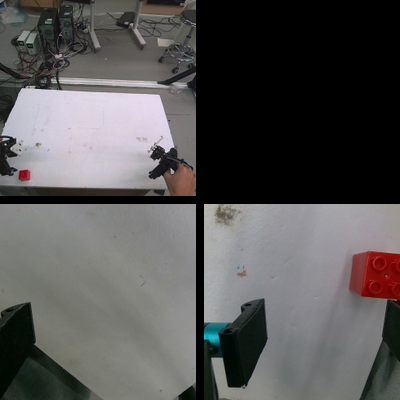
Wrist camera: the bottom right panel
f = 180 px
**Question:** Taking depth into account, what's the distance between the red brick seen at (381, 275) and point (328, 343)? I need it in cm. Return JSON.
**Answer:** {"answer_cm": 8}

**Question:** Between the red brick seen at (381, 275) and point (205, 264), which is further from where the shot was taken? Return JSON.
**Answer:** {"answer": "point (205, 264)"}

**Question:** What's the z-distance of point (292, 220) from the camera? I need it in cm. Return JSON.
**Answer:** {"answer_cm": 15}

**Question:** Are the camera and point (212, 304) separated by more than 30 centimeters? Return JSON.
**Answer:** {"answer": false}

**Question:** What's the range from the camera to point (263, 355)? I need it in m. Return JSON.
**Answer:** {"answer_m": 0.18}

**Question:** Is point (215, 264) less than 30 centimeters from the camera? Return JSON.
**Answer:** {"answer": true}

